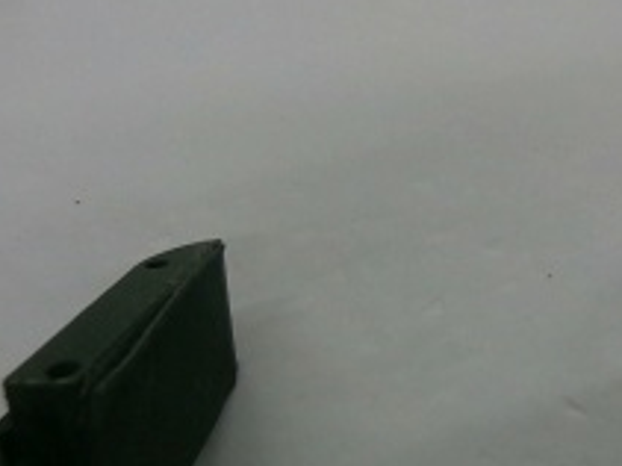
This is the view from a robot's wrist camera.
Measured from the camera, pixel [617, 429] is 11.7 cm away.
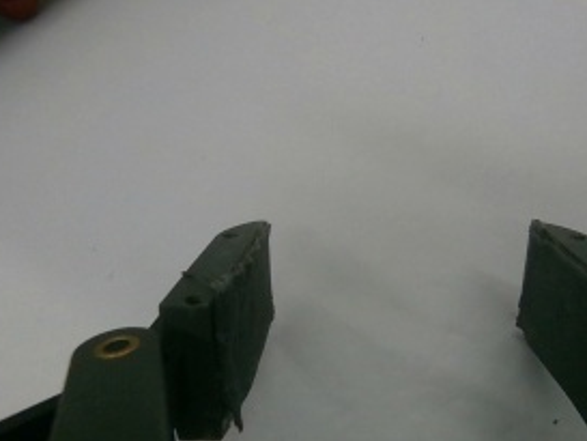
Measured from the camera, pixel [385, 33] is 16.1 cm away.
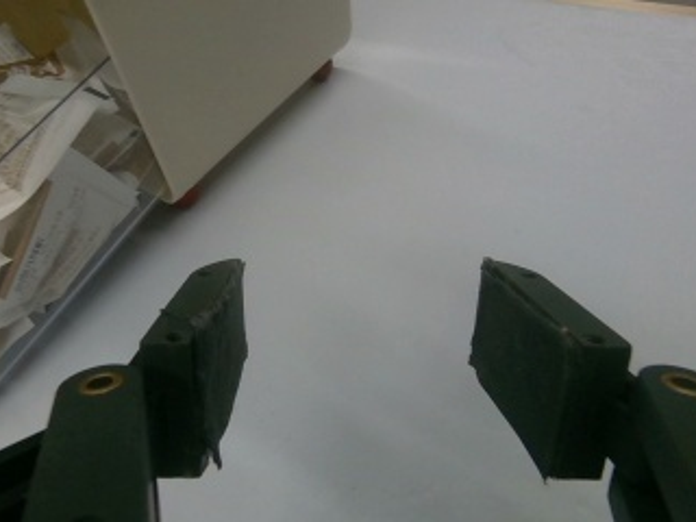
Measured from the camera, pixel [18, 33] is 20.1 cm away.
